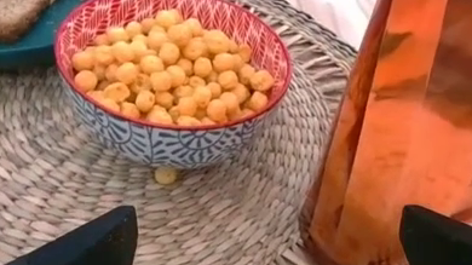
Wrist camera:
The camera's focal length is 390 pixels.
How far must the end effector travel sideways and vertically to aim directly at the cup at pixel (470, 102), in mm? Roughly is fine. Don't use digits.
Answer:
right: fifty-seven millimetres; up: thirty millimetres
How far forward of the tool tip is the cup at pixel (470, 102), along the tool axis, in mm? Roughly is fine. Don't use digits.
Answer:
sixteen millimetres
